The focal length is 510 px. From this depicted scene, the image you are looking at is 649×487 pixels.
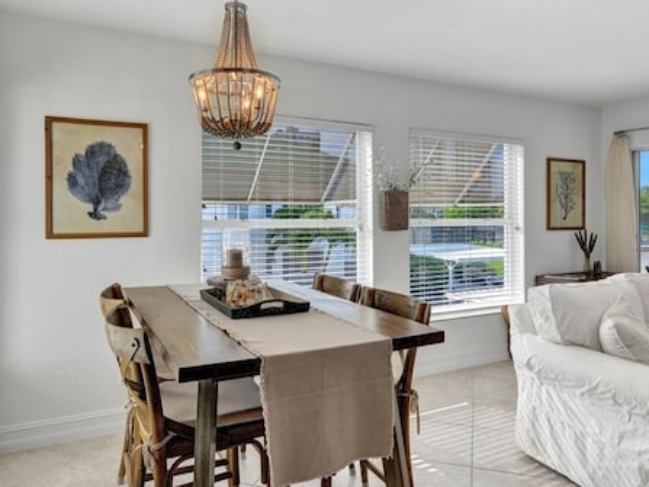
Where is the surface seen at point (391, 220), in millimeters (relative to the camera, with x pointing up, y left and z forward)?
(184, -518, 3957)

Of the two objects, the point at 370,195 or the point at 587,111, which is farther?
the point at 587,111

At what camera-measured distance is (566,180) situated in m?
5.05

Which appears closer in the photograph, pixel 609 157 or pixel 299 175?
pixel 299 175

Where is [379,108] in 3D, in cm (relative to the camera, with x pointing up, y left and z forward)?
(107, -44, 401)

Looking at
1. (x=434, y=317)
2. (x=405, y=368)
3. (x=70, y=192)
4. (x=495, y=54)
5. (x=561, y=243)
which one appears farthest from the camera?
(x=561, y=243)

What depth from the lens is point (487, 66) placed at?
12.5 ft

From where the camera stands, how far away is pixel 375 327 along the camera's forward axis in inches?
69.5

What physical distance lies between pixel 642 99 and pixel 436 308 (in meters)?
2.91

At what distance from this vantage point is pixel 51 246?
2.95 meters

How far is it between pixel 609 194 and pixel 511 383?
2397mm

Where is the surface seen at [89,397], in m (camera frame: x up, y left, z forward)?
(-0.91, 1.40, 3.09)

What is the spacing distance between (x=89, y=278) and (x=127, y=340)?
1813 millimetres

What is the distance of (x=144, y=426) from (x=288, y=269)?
7.00 feet

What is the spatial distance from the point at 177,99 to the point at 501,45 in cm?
216

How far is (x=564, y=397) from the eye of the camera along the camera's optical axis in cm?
256

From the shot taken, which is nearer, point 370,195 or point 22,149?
point 22,149

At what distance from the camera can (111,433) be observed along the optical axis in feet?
10.3

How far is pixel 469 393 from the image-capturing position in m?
3.87

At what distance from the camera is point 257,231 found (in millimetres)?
3665

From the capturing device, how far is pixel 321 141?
3844 millimetres

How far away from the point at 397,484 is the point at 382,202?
2467 millimetres

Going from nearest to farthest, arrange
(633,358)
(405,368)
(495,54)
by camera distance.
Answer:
(405,368) → (633,358) → (495,54)
